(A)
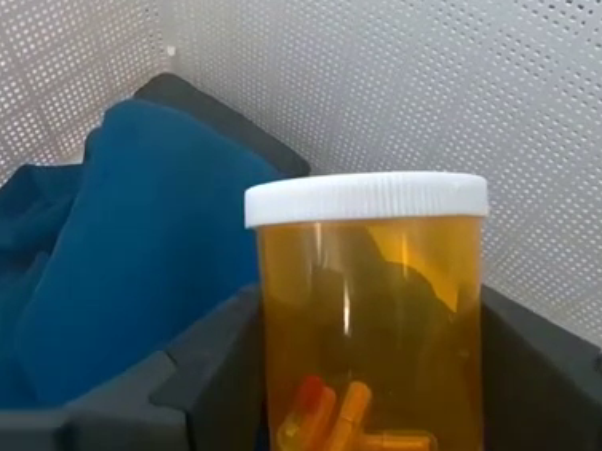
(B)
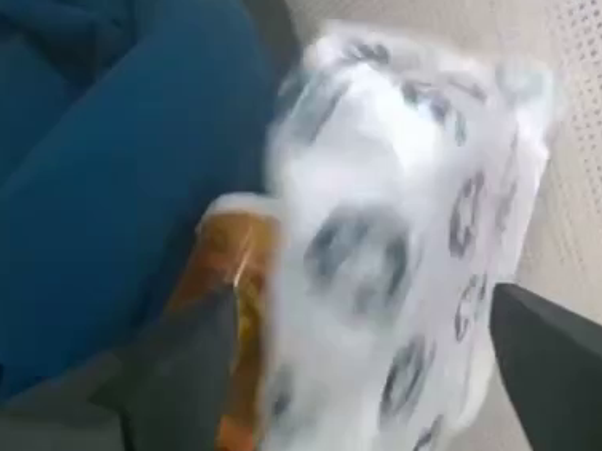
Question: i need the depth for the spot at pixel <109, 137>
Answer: 13.7 cm.

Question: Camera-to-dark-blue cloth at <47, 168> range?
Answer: 12.9 cm.

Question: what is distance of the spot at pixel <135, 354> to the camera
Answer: 7.3 cm.

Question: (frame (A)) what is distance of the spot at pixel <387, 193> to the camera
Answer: 8.3 cm.

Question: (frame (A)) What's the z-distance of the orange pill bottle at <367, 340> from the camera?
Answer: 8.2 cm.

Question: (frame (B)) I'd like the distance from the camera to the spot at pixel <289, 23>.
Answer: 27.4 cm.

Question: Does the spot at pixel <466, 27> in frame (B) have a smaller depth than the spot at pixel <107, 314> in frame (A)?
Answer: No.

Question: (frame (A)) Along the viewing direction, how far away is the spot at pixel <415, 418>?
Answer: 8.2 cm.

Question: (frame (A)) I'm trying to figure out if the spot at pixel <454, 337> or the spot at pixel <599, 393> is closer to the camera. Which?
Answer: The spot at pixel <599, 393>.

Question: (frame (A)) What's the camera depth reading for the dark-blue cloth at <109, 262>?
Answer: 14.6 cm.

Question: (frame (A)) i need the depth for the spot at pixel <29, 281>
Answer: 21.3 cm.

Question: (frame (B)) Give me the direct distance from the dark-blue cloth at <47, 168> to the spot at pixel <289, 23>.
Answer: 18.1 cm.

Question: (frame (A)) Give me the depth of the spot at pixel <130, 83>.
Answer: 28.7 cm.

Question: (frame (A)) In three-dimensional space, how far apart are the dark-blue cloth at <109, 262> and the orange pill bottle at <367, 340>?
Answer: 9.1 cm.

